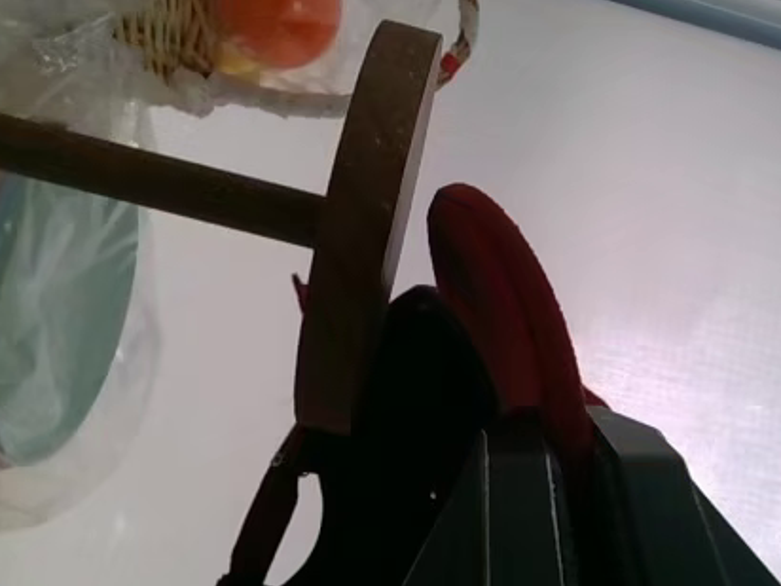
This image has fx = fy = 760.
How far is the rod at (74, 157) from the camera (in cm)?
15.8
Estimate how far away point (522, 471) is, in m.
0.076
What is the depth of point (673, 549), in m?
0.066
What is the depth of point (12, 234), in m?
0.362
